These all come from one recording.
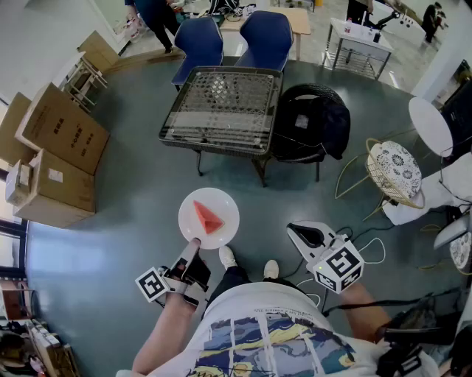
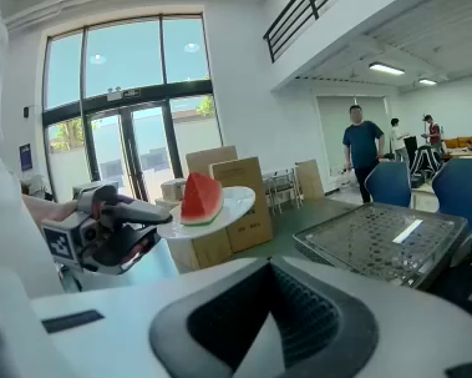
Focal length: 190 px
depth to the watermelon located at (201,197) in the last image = 26 centimeters
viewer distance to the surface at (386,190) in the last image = 125 centimeters
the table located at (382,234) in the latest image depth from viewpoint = 69 centimeters
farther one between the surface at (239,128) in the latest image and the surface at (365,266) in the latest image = the surface at (239,128) in the latest image
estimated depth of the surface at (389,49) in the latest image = 197 centimeters
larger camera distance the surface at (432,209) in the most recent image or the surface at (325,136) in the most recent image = the surface at (325,136) in the most recent image
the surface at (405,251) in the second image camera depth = 51 centimeters
